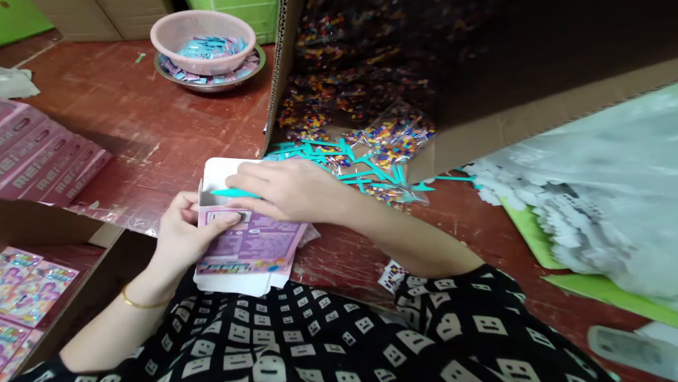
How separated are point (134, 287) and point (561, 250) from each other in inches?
27.39

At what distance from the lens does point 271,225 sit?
0.836 feet

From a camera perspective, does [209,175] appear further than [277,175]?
Yes

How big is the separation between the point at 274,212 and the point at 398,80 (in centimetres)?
51.3

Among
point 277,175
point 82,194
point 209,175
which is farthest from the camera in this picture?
point 82,194

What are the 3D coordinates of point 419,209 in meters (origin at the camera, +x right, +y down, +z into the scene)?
(0.164, 0.050, 0.588)

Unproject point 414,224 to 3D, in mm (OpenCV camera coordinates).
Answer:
(68, 42, 266)

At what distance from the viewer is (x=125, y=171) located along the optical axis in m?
0.376

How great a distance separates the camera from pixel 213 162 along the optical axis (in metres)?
0.214

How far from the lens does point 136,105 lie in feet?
1.419

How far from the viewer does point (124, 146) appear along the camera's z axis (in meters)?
0.391

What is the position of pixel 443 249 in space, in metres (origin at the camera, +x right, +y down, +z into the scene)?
(0.100, 0.079, 0.293)

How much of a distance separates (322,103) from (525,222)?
0.561 meters

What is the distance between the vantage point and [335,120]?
0.594 m

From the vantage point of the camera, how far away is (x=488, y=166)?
25.46 inches

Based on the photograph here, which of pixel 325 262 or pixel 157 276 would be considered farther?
pixel 325 262

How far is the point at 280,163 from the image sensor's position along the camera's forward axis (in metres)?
0.203

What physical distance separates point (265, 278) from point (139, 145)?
0.492 metres

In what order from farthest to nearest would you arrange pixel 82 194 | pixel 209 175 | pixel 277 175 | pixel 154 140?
pixel 154 140
pixel 82 194
pixel 209 175
pixel 277 175

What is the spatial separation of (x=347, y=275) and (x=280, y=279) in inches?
5.23

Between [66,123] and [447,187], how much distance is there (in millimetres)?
993

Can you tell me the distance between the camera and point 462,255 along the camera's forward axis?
311mm
